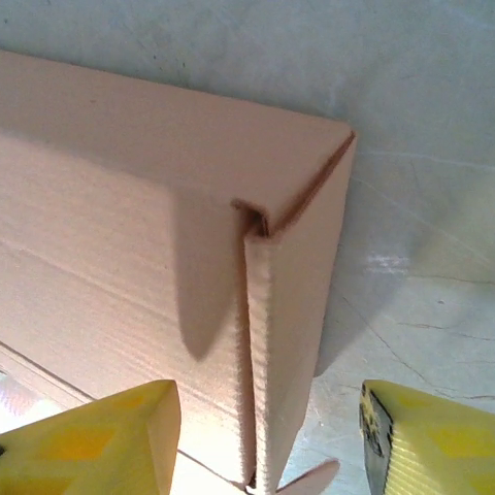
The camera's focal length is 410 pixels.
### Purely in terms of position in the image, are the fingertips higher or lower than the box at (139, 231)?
lower

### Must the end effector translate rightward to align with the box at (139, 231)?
no

